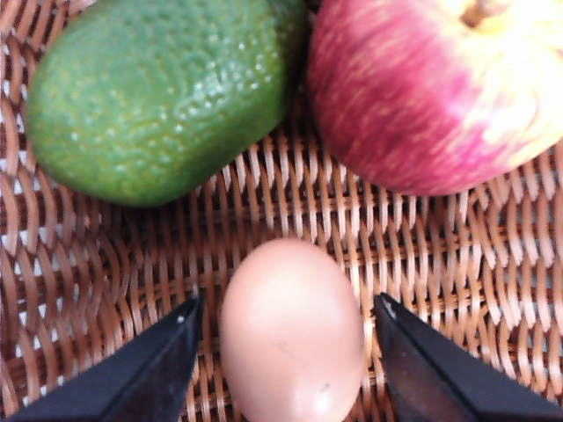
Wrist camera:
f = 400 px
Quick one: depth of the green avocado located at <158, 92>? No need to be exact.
Around 9 cm.
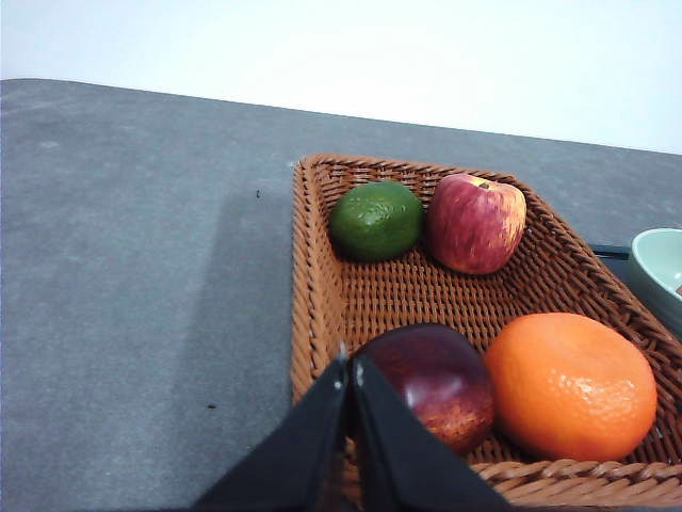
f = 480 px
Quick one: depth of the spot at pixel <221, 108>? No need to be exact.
Around 66 cm.
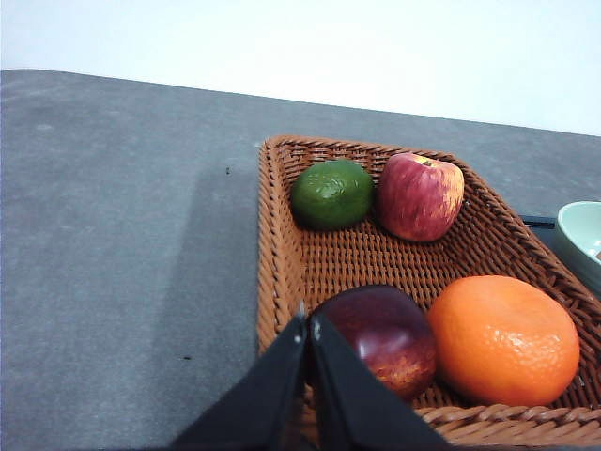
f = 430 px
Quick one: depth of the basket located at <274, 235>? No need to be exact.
Around 26 cm.
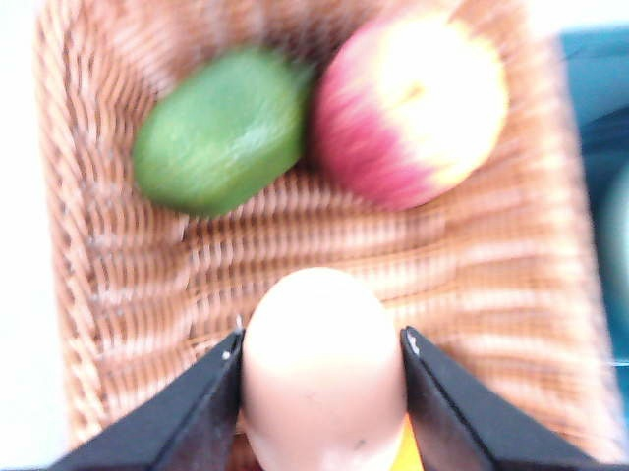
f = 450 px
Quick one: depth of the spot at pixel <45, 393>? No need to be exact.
Around 21 cm.
